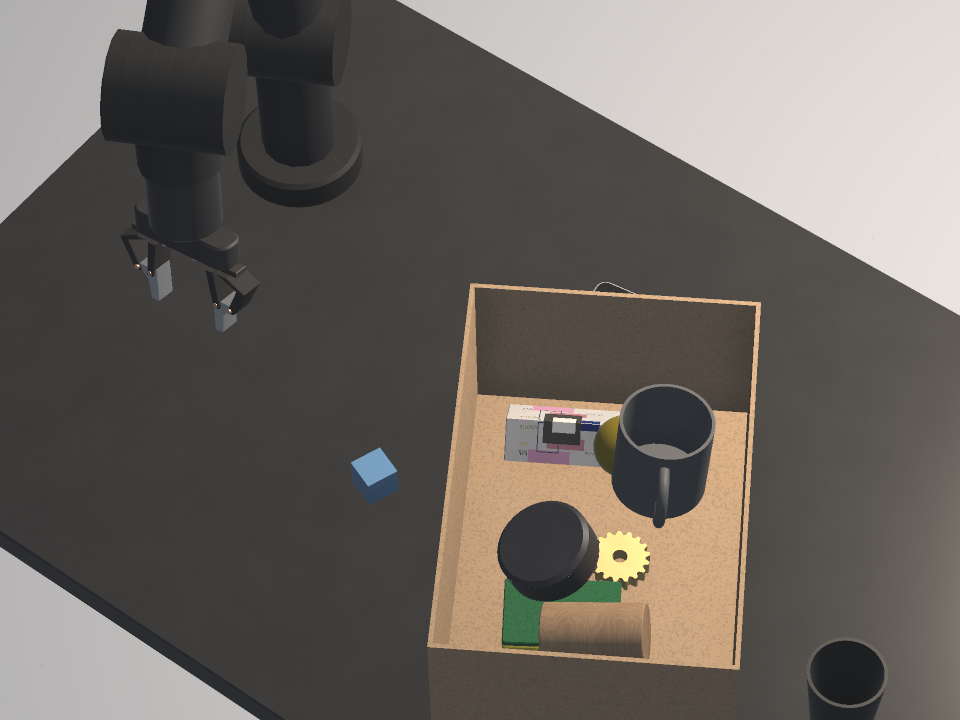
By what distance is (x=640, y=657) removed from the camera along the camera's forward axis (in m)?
2.991

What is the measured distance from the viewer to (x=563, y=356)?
3195 mm

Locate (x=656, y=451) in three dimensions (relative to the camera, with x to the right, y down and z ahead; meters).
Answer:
(0.157, 0.081, 3.103)

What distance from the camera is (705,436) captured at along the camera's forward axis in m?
3.056

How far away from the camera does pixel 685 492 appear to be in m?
3.039

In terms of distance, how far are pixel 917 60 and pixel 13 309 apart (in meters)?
1.445

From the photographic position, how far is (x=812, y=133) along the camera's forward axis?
13.992ft

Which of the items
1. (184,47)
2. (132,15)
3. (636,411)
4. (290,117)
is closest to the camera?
(184,47)

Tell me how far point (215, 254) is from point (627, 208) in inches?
23.98

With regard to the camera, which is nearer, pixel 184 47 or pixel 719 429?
pixel 184 47

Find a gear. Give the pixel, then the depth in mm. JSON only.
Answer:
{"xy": [623, 551], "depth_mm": 3139}

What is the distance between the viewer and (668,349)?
3.171 metres

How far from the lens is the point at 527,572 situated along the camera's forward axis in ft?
9.885

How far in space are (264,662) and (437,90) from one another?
676 millimetres

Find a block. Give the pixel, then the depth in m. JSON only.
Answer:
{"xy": [374, 476], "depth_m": 3.172}

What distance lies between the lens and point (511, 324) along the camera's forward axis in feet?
10.376

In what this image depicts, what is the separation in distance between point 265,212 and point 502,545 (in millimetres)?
520

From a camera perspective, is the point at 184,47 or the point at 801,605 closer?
the point at 184,47

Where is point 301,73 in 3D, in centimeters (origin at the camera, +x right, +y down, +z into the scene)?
(-16.6, -26.7, 324.5)
